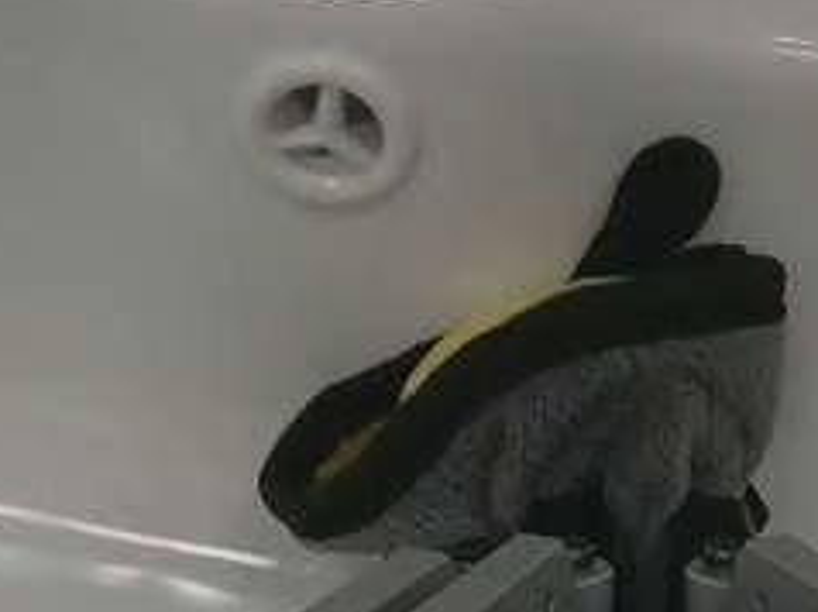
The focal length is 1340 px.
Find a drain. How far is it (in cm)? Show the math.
Location: (324, 125)
Opposite edges: (238, 128), (410, 128)
Size in the image = 410 − 238 = 172 px
Physical size ≈ 2.9 cm
Depth = focal length × physical size ÷ size in the image = 1340 × 2.9 ÷ 172 = 22.6 cm
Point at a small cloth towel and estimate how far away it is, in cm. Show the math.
Location: (599, 410)
Opposite edges: (480, 316), (661, 558)
Size in the image = √((661 − 480)² + (558 − 316)²) = 302 px
Physical size ≈ 4.4 cm
Depth = focal length × physical size ÷ size in the image = 1340 × 4.4 ÷ 302 = 19.5 cm
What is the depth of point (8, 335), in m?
0.244
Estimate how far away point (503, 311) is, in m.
0.200
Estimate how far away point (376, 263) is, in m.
0.230
